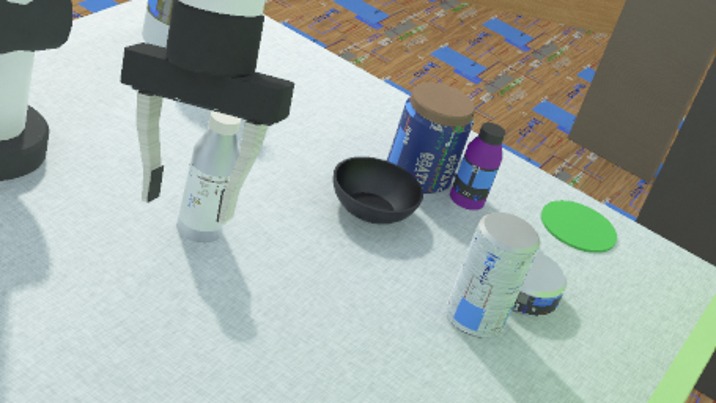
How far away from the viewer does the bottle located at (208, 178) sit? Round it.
approximately 4 feet
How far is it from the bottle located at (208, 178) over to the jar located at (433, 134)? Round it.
approximately 1 foot
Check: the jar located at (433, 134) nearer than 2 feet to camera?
nope
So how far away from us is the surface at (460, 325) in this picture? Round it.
approximately 4 feet
